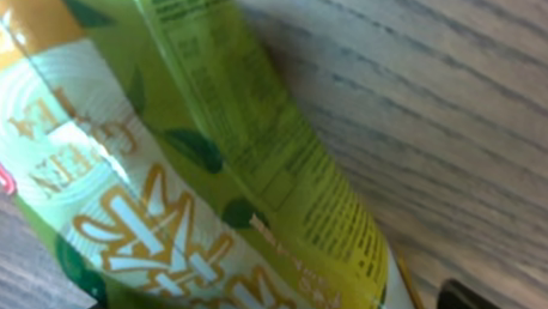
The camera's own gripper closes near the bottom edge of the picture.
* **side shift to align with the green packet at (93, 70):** left 30 mm
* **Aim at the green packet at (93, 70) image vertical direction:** up
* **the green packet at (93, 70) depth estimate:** 58 mm
